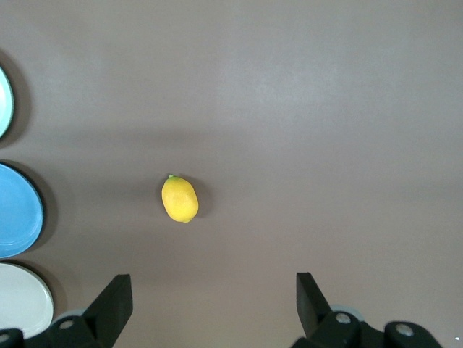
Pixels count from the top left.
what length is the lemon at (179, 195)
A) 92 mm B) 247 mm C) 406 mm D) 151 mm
A
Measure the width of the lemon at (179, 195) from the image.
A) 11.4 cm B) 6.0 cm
B
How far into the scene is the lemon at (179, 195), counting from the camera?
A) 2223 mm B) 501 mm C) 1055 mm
B
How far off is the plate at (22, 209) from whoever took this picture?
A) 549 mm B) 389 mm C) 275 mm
A
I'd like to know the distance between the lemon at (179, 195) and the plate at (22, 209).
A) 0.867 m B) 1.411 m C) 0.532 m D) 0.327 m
D
